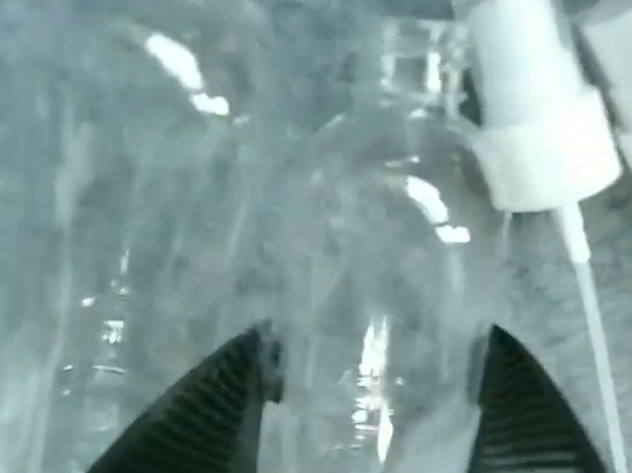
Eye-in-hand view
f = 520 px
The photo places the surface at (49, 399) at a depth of 0.147m.
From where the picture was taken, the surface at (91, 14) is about 0.108m away.
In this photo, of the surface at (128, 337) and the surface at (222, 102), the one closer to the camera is the surface at (222, 102).
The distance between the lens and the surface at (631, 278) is 0.121m.
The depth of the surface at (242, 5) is 0.105m.
